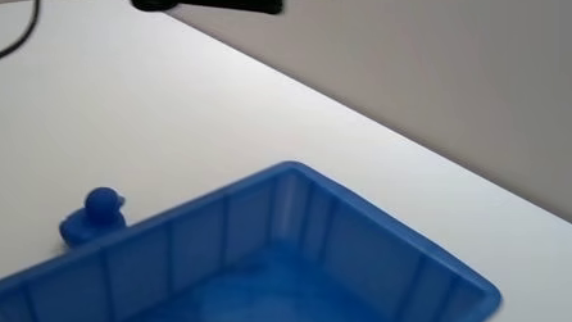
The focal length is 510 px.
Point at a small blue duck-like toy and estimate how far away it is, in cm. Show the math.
Pixel: (92, 220)
Edge pixels: (59, 229), (124, 202)
Span in the image = sqrt((124 - 59)**2 + (229 - 202)**2) = 70 px
Physical span ~ 5.3 cm
Distance from the camera = focal length * physical span / span in the image = 510 * 5.3 / 70 = 38.6 cm
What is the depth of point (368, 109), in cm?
61.4
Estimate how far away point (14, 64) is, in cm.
63.3
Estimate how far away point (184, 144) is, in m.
0.526
